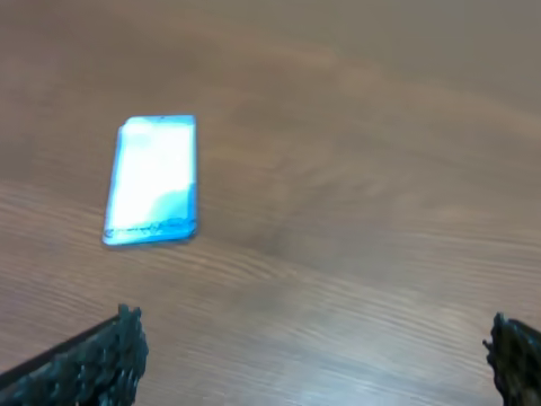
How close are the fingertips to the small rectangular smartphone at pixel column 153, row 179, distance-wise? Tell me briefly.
About 31.6 centimetres straight-line.
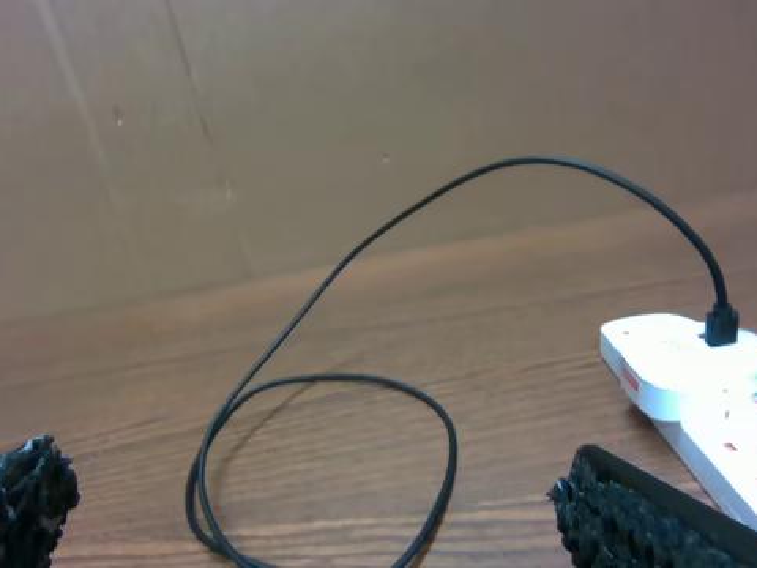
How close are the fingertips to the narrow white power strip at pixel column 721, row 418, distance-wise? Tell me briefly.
About 27.9 centimetres straight-line.
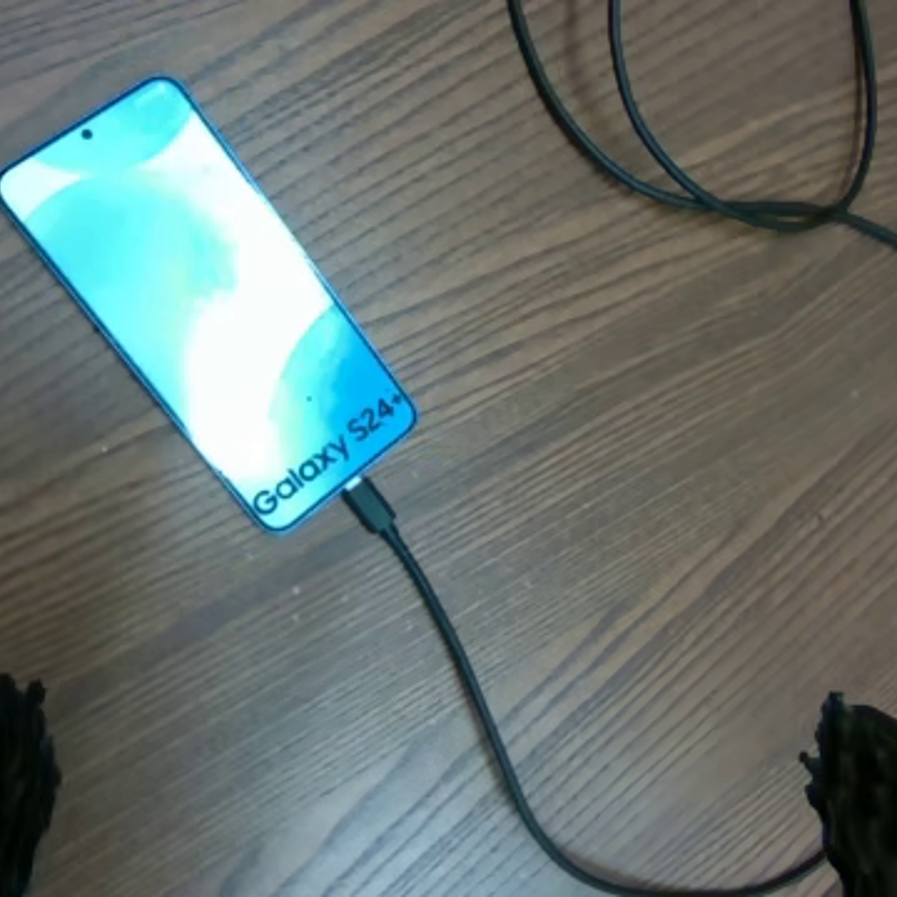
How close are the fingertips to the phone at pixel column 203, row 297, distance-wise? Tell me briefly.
About 23.0 centimetres straight-line.
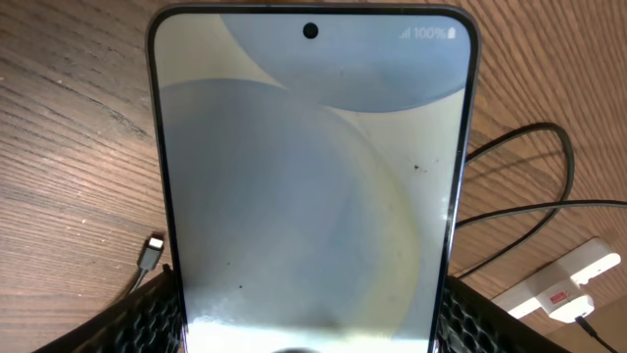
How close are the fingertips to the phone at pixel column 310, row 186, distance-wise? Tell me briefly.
About 3.6 centimetres straight-line.
